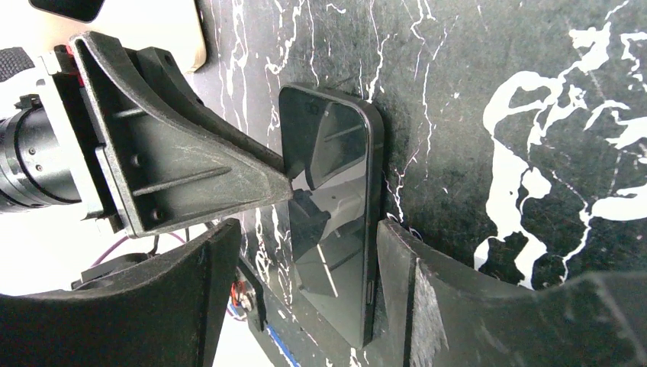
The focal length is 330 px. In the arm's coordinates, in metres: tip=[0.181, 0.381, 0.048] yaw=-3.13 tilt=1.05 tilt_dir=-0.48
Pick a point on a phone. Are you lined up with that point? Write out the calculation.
Phone: pixel (331, 122)
Going straight down, the gripper lands at: (344, 212)
Offset right in the picture: about -0.012 m
Offset up in the picture: about 0.042 m
Picture right, in the arm's axes = (cos(yaw), sin(yaw)) = (cos(-3.13), sin(-3.13)) = (-1.000, -0.012)
Picture up, in the arm's axes = (-sin(yaw), cos(yaw)) = (0.012, -1.000)
Move = offset right * picture right + offset up * picture up = -0.012 * (-1.000, -0.012) + 0.042 * (0.012, -1.000) = (0.013, -0.042) m
Target = tip + move = (0.181, 0.381) + (0.013, -0.042) = (0.194, 0.339) m
Distance to move = sqrt(0.013^2 + (-0.042)^2) = 0.044 m
Lined up (within 0.02 m)? 0.044 >= 0.02, so no
